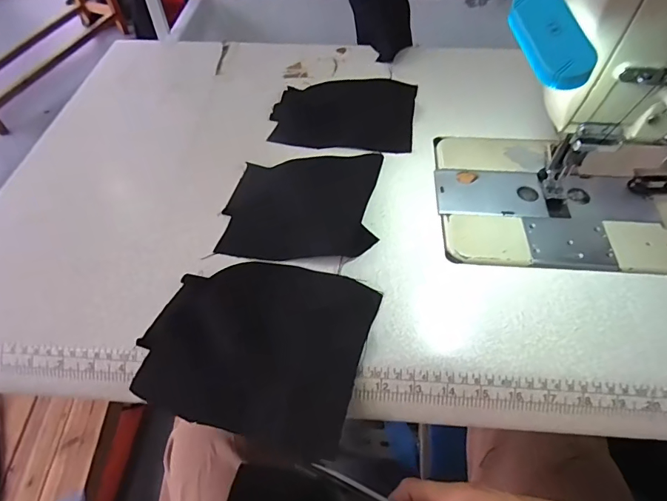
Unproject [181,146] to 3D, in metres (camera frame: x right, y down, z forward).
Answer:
(-0.169, -0.116, 0.474)

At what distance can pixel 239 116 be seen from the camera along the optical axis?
50.6 centimetres

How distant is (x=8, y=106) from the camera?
1662 mm

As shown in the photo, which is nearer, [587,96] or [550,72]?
[550,72]

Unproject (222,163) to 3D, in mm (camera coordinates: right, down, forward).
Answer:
(-119, -93, 459)

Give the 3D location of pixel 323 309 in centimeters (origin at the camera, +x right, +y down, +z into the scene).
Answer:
(-0.9, 5.3, 37.8)

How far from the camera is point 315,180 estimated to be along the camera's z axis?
0.44m

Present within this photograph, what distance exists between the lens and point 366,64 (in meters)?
0.58

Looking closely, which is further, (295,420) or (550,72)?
(295,420)

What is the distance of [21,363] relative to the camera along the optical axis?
13.57 inches

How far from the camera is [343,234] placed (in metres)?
0.40

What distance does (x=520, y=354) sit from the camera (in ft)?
1.09

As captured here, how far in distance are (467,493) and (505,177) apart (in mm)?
298

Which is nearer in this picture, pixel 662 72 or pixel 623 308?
pixel 662 72

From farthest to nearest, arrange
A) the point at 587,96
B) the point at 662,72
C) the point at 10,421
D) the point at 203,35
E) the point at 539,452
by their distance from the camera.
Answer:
the point at 203,35
the point at 10,421
the point at 539,452
the point at 587,96
the point at 662,72

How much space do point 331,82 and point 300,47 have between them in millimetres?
107

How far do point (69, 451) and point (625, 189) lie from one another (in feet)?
2.52

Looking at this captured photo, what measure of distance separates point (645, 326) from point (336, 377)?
10.12 inches

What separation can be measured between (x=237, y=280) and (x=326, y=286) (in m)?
0.08

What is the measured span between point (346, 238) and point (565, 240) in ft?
0.67

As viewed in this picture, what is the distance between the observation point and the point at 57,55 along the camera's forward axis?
6.131 ft

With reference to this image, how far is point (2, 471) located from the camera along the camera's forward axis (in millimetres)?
583

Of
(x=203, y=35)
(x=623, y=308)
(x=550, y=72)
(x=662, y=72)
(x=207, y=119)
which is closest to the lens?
(x=550, y=72)
